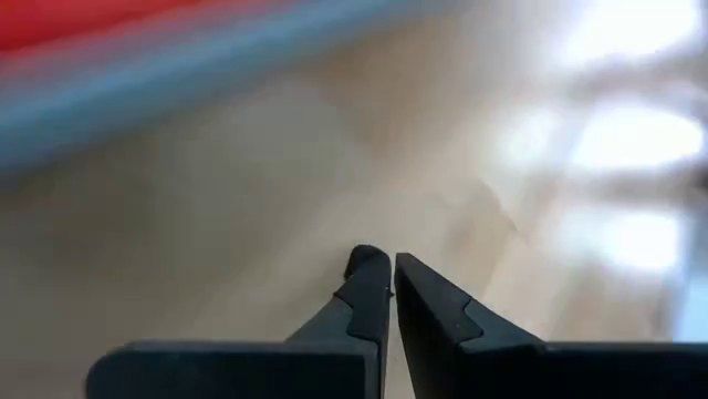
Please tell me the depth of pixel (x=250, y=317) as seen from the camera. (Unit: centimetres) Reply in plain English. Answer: In camera coordinates, pixel (x=250, y=317) has a depth of 9 cm.
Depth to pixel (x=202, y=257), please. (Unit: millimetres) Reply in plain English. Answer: The camera sees pixel (x=202, y=257) at a depth of 88 mm.
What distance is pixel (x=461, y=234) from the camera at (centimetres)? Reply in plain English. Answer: Pixel (x=461, y=234) lies at roughly 14 cm from the camera.
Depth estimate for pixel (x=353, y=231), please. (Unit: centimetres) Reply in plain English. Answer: The camera is separated from pixel (x=353, y=231) by 11 cm.
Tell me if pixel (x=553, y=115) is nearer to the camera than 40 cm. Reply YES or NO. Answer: YES
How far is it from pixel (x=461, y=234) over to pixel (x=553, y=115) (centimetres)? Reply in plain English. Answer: Pixel (x=461, y=234) and pixel (x=553, y=115) sit about 9 cm from each other.
